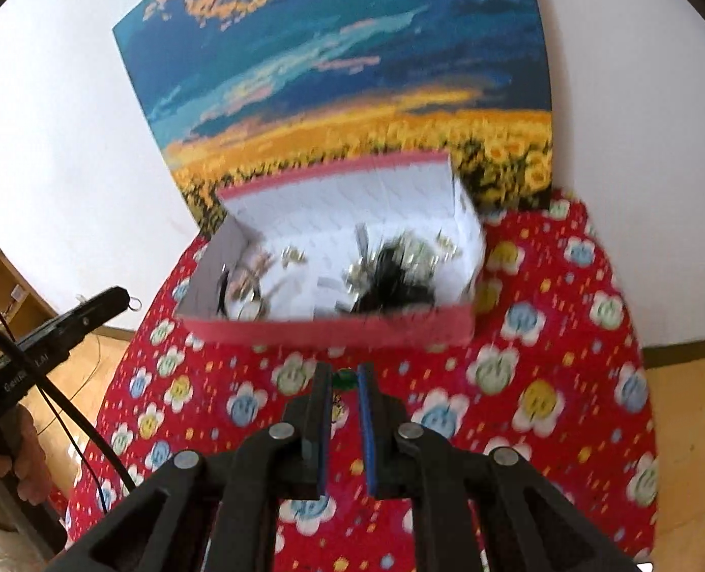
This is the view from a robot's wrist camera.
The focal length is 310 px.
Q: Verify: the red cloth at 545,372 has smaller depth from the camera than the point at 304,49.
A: Yes.
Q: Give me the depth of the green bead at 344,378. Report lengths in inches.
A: About 5 inches.
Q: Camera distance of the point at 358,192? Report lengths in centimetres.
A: About 33 centimetres.
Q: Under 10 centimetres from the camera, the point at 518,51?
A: No.
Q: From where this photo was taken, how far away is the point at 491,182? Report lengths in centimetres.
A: About 30 centimetres.
